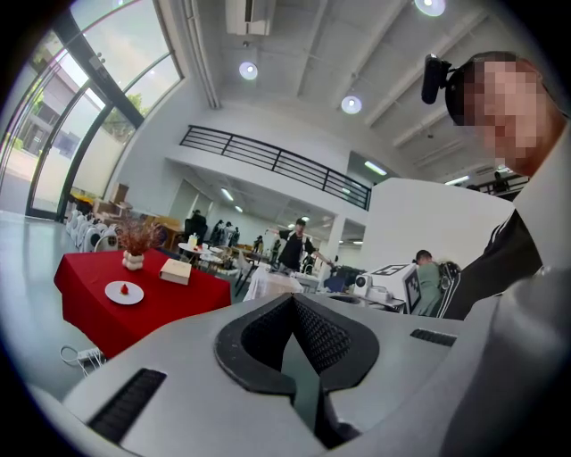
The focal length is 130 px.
between the point at (372, 144) and the point at (322, 308) which is further from camera
Tell me briefly. The point at (372, 144) is farther.
Calculate the distance from the point at (336, 242) to the point at (390, 244). (in meters) A rough figure will do. Tell me briefly. It's about 1.3 metres.
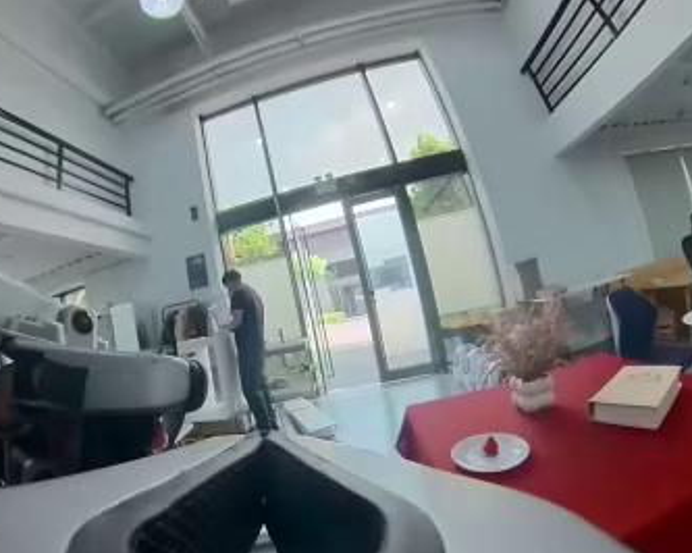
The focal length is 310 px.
between the point at (19, 254) and the point at (179, 23) which is further from camera
Tell me briefly. The point at (179, 23) is farther.
Calculate the distance from the point at (40, 227) to the point at (283, 136). (in meters) A rough figure will do. Tell me briefly. It's about 3.4 metres.
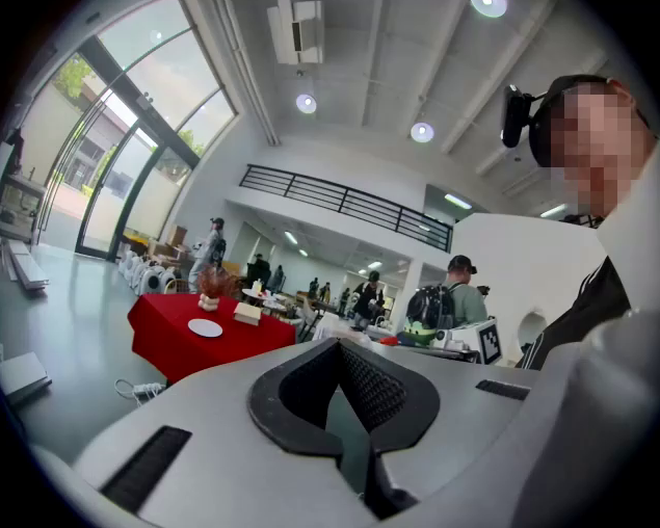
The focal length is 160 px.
between the point at (390, 276) and the point at (376, 177) which is further from camera
Tell me briefly. The point at (390, 276) is farther.
Calculate the distance from the point at (411, 269) to the point at (376, 177). (in meters) A rough figure will do. Tell me briefly. It's about 2.7 metres.
